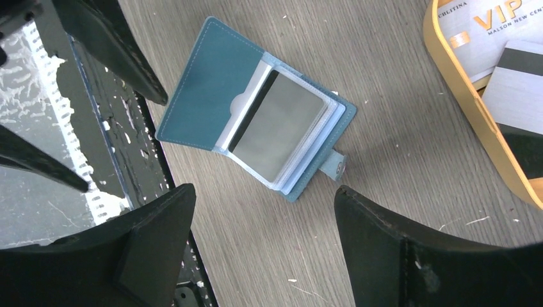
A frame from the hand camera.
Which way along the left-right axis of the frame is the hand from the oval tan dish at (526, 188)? left
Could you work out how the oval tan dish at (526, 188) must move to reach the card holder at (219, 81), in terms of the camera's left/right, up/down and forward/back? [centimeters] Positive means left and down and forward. +20.0, -8.2, +5.8
